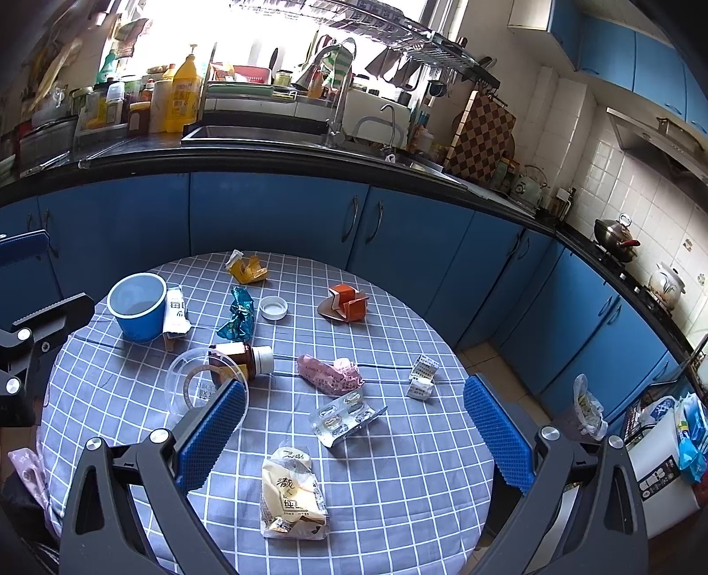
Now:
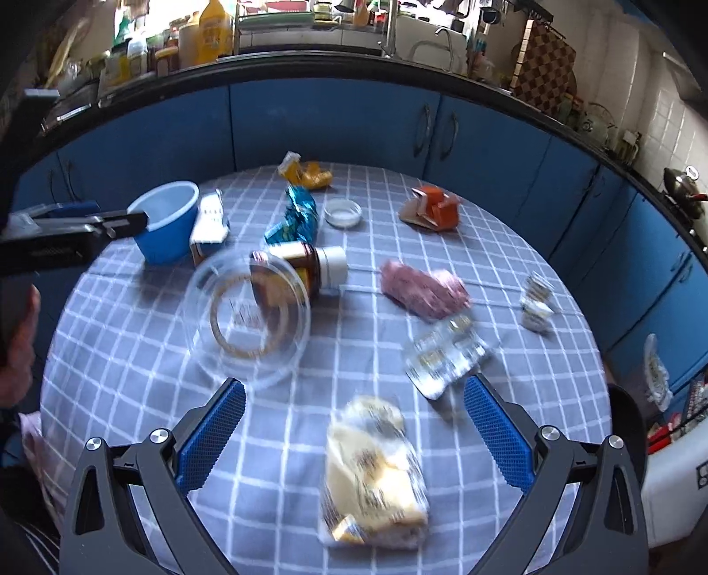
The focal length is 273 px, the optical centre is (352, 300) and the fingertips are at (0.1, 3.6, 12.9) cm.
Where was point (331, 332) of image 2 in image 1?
[263, 405]
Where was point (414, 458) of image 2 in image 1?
[318, 485]
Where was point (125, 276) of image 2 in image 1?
[108, 346]
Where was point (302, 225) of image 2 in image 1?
[243, 322]
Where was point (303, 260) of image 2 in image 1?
[243, 356]
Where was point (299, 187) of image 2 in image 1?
[241, 288]
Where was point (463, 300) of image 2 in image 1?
[356, 382]
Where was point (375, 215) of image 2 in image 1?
[299, 309]
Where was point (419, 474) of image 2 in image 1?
[321, 495]
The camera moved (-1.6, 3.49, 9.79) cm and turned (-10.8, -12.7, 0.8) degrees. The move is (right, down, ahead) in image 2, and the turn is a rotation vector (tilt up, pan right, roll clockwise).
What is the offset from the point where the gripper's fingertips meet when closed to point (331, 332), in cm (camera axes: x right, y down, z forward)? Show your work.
Same point in image 1: (263, 405)
Lens distortion: too large to triangulate
Depth by eye ≈ 19.4 cm
Right of the camera = (x − centre x) × depth / focal length = (331 − 352) × 19.4 / 273 = -1.5 cm
Down from the camera = (y − centre y) × depth / focal length = (332 − 300) × 19.4 / 273 = 2.3 cm
Offset = (right, down, depth) − fingertips = (-1.5, 2.3, 19.4) − (0.1, 3.6, 12.9) = (-1.6, -1.3, 6.5) cm
If I closed now, would that point be between the fingertips? no
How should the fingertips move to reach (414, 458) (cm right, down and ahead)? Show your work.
Same point in image 1: (318, 485)
Lens distortion: too large to triangulate
Depth by eye ≈ 13.5 cm
Right of the camera ≈ 3.6 cm
Down from the camera ≈ 9.1 cm
Offset = (right, down, depth) − fingertips = (3.6, 9.1, 13.5) − (0.1, 3.6, 12.9) = (3.5, 5.5, 0.6) cm
If I closed now, would that point be between the fingertips? no
